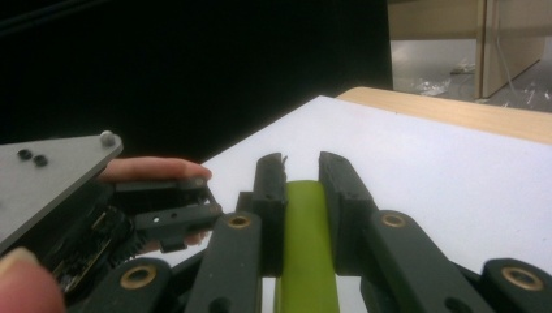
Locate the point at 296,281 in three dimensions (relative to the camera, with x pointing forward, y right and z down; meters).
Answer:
(0.074, 0.005, 0.033)

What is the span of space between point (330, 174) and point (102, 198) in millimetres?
129

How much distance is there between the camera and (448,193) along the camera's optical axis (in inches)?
11.43

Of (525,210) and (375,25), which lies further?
(375,25)

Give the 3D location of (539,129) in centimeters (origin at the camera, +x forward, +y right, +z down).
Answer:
(34.6, 32.5, -3.3)

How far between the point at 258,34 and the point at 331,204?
1088 mm

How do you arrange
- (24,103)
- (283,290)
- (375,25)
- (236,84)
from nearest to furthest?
(283,290) → (24,103) → (236,84) → (375,25)

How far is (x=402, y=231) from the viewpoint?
0.221ft

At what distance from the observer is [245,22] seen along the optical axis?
1016 mm

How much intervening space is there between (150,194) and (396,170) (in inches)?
11.16

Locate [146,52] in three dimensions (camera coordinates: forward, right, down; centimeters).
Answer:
(80.3, -36.8, -29.6)

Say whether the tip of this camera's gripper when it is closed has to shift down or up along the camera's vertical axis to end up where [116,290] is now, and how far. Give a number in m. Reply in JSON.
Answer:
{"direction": "down", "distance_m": 0.018}

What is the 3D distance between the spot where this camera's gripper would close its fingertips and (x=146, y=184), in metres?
0.106

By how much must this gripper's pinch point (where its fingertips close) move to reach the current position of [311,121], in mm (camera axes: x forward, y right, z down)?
(407, 57, -70)

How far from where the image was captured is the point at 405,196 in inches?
12.07

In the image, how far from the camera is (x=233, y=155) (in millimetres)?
505

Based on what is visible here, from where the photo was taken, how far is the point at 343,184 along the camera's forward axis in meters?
0.084

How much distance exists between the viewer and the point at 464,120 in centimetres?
40.8

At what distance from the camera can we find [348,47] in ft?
4.614

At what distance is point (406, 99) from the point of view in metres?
0.511

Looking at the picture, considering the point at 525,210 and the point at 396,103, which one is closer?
the point at 525,210

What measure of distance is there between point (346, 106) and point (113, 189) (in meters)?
0.441

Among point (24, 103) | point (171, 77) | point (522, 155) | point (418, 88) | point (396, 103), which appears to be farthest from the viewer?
point (418, 88)

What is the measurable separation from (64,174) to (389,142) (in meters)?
0.371

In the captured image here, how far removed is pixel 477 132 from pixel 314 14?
1.064 meters

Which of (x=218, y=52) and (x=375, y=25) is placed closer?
(x=218, y=52)

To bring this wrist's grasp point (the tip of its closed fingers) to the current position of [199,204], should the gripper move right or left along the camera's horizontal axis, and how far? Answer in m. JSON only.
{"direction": "left", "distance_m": 0.056}
